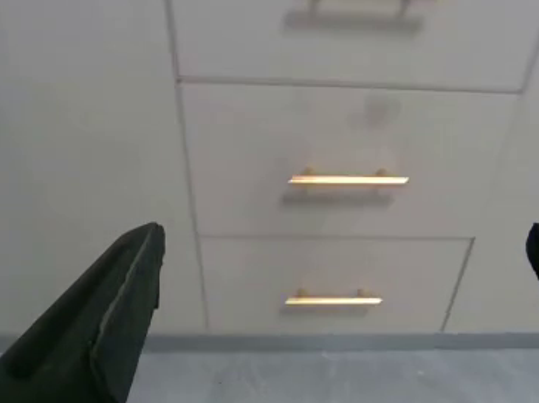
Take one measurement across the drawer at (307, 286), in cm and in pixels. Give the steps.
True size ≈ 41.1 cm
Edge pixels: (206, 286), (454, 286)
Size in pixels = 454 − 206 = 248 px
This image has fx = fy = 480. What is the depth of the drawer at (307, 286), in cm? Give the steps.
Distance from the camera = focal length × true size / size in pixels = 480 × 41.1 / 248 = 79.5 cm
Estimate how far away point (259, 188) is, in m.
0.656
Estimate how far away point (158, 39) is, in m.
0.518
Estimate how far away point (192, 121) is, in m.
0.585
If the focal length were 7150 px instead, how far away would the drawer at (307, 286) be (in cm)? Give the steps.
Distance from the camera = focal length × true size / size in pixels = 7150 × 41.1 / 248 = 1184.9 cm
